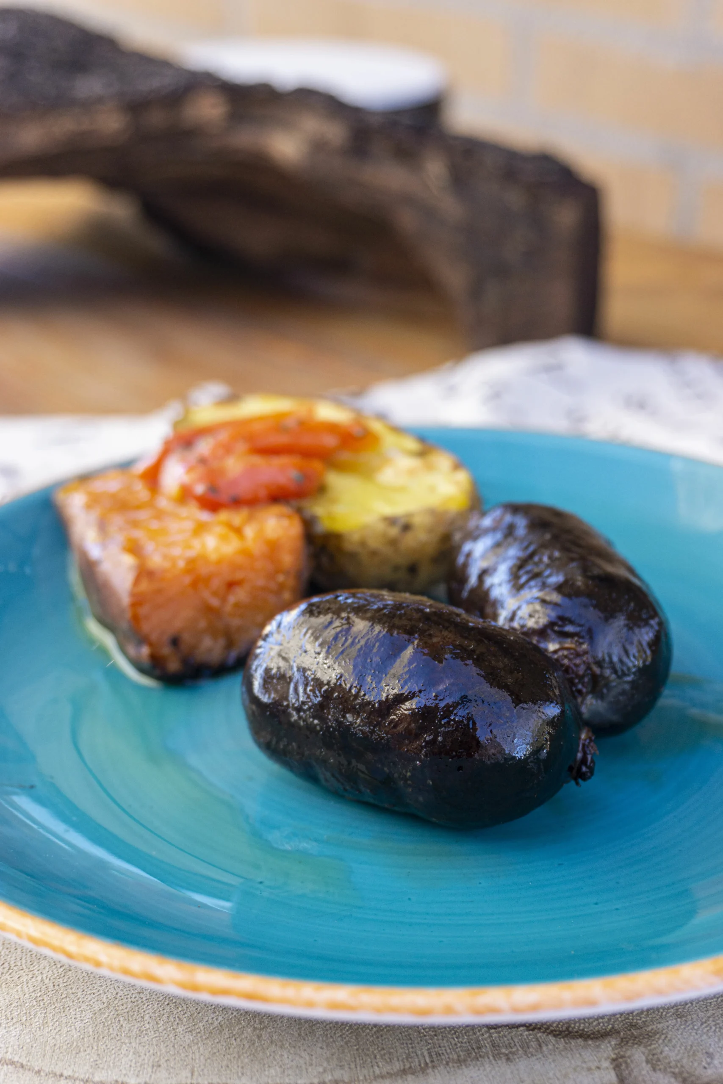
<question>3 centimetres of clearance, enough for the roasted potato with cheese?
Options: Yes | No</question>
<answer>No</answer>
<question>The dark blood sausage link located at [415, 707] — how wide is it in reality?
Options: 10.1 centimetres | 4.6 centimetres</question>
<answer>4.6 centimetres</answer>
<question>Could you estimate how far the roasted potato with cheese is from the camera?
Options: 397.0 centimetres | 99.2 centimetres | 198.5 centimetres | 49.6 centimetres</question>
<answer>49.6 centimetres</answer>
